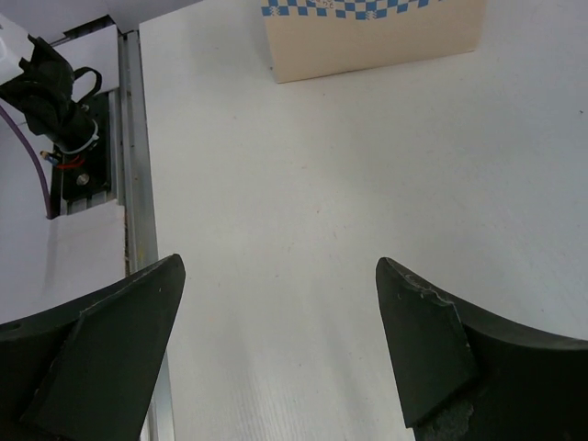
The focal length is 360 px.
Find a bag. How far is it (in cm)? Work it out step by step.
Location: (319, 37)
Endpoints: (269, 41), (478, 41)
Apparent size = 478 - 269 = 209 px
Physical size ≈ 28.1 cm
Distance from the camera = focal length × physical size / apparent size = 360 × 28.1 / 209 = 48.4 cm
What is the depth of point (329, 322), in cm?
36.2
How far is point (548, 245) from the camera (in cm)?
35.5
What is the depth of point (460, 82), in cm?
47.1
